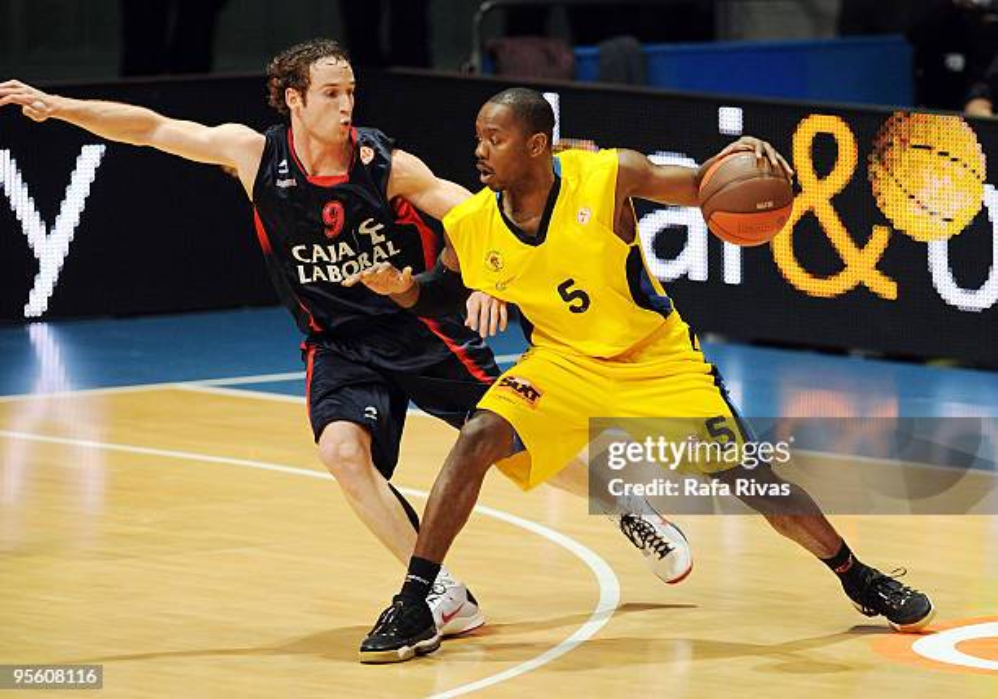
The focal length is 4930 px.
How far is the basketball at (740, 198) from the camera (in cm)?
1559.4
